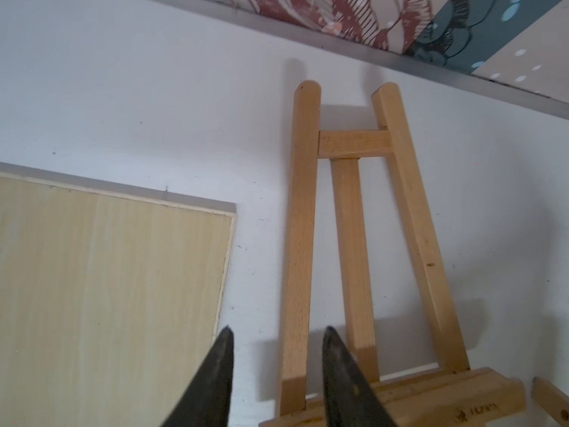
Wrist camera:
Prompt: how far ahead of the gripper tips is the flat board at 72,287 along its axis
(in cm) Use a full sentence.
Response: The along-axis distance from the fingertips to the flat board at 72,287 works out to 6.9cm.

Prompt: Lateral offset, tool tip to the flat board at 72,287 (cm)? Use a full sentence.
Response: The left/right gap between the gripper fingers and the flat board at 72,287 measures 14.2cm left.

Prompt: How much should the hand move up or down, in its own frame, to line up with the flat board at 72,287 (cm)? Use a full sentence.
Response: The up/down offset of the flat board at 72,287 from the tool axis, in the gripper frame, is 4.6cm down.

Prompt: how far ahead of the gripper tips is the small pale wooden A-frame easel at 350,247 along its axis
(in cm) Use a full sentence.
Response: Depth-wise, along the approach, the small pale wooden A-frame easel at 350,247 lies in front of the fingers by 10.7cm.

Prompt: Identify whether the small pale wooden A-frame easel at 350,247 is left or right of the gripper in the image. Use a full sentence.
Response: Relative to the gripper, the small pale wooden A-frame easel at 350,247 is on the right.

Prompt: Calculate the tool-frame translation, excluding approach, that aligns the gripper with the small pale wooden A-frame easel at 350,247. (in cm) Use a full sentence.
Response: The alignment correction needed for the small pale wooden A-frame easel at 350,247 in the gripper's frame is 6.1cm right and 4.3cm down.

